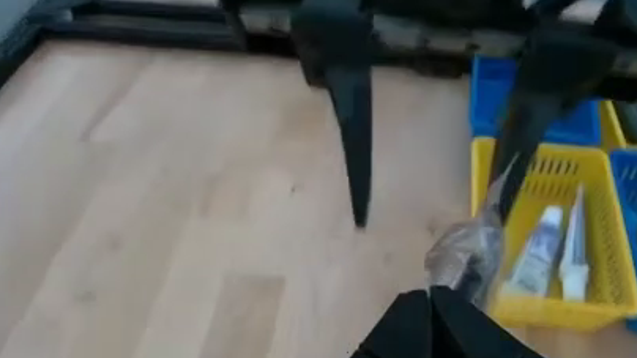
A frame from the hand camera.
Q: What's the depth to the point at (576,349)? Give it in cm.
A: 34.7
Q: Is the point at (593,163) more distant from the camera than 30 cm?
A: yes
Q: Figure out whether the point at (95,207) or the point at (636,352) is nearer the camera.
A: point at (636,352)
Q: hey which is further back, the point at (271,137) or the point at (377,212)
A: point at (271,137)
